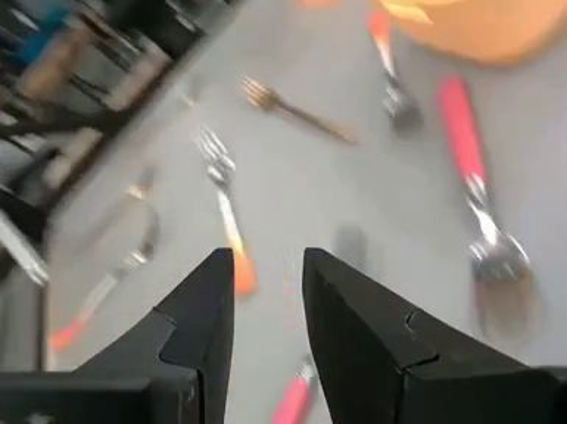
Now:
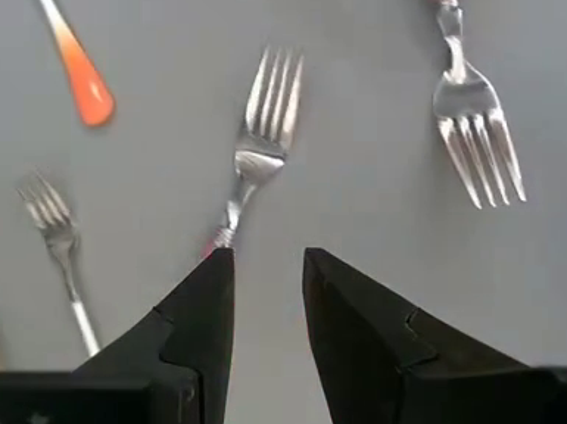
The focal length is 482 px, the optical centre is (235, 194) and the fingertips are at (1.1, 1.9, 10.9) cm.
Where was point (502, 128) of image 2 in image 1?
[529, 270]
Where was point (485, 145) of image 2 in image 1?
[514, 286]
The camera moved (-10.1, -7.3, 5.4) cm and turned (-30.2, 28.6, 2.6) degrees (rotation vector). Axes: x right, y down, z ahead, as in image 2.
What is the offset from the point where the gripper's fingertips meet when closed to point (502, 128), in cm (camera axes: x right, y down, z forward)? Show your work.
Match in image 1: (529, 270)
Lens distortion: small
Corrected for the turn = (529, 270) rotated by (30.2, -28.6, -2.6) degrees = (259, 2)
Disparity in x = 259 − 502 = -243 px
Pixels from centre = 259 − 235 = 24 px
Depth = (focal length × move right − pixels from centre × move ahead) ÷ disparity = (482 × (-10.1) − 24 × 5.4) ÷ (-243) = (-4868.2 − 129.6) ÷ (-243) = -4997.8 ÷ (-243) = 20.6 cm
Right of the camera = (x − centre x) × depth ÷ focal length = (502 − 235) × 20.6 ÷ 482 = 11.4 cm
Down from the camera = (y − centre y) × depth ÷ focal length = (128 − 194) × 20.6 ÷ 482 = -2.8 cm
Offset = (right, down, depth) − fingertips = (11.4, -2.8, 20.6) − (1.1, 1.9, 10.9) = (10.3, -4.7, 9.7) cm
Would the fingertips close on that exact spot? no
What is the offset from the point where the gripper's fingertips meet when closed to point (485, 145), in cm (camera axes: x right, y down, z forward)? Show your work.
Match in image 1: (514, 286)
Lens distortion: small
Corrected for the turn = (514, 286) rotated by (30.2, -28.6, -2.6) degrees = (246, 18)
Disparity in x = 246 − 485 = -239 px
Pixels from centre = 246 − 235 = 11 px
Depth = (focal length × move right − pixels from centre × move ahead) ÷ disparity = (482 × (-10.1) − 11 × 5.4) ÷ (-239) = (-4868.2 − 59.4) ÷ (-239) = -4927.6 ÷ (-239) = 20.6 cm
Right of the camera = (x − centre x) × depth ÷ focal length = (485 − 235) × 20.6 ÷ 482 = 10.7 cm
Down from the camera = (y − centre y) × depth ÷ focal length = (145 − 194) × 20.6 ÷ 482 = -2.1 cm
Offset = (right, down, depth) − fingertips = (10.7, -2.1, 20.6) − (1.1, 1.9, 10.9) = (9.6, -4.0, 9.7) cm
Would the fingertips close on that exact spot? no
